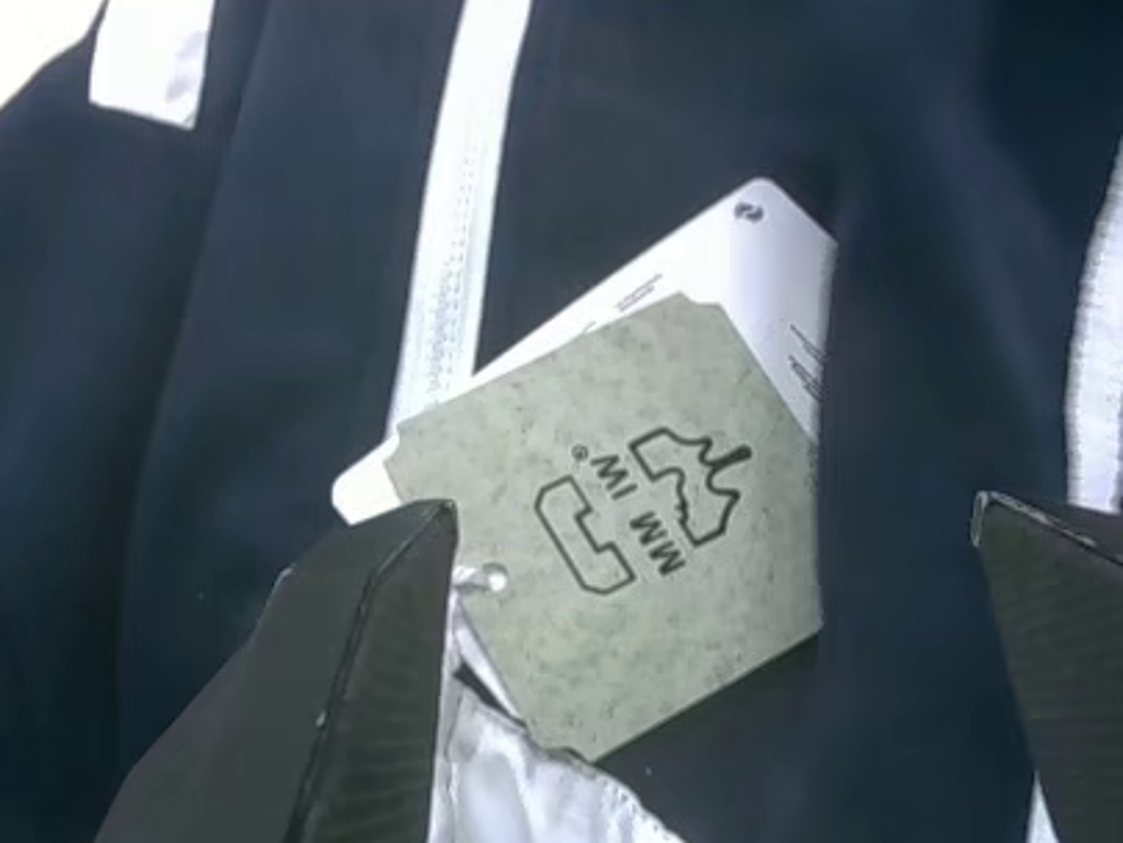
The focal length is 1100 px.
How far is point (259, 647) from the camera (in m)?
0.075
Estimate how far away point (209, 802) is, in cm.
6.3
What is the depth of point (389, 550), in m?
0.084
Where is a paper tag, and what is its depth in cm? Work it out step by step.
Location: (614, 514)
Edges: (470, 609), (798, 423)
Size in pixels = sqrt((798 - 470)^2 + (609 - 423)^2) = 377 px
Real size ≈ 6.1 cm
Depth = focal length * real size / size in pixels = 1100 * 6.1 / 377 = 17.8 cm
